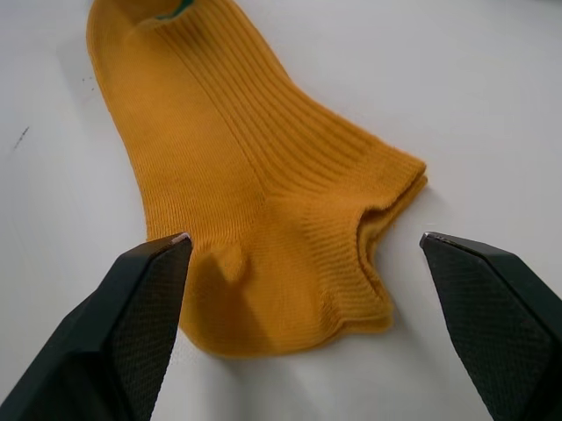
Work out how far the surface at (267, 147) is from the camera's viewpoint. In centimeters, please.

I'd say 13.1 cm.

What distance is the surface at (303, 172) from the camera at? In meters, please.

Maybe 0.123 m.

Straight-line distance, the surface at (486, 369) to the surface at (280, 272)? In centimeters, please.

About 5.9 cm.

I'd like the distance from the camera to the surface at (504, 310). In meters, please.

Approximately 0.066 m.

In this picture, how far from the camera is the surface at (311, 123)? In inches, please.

Estimated at 5.2 in.

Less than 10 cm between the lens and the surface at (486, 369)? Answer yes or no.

yes

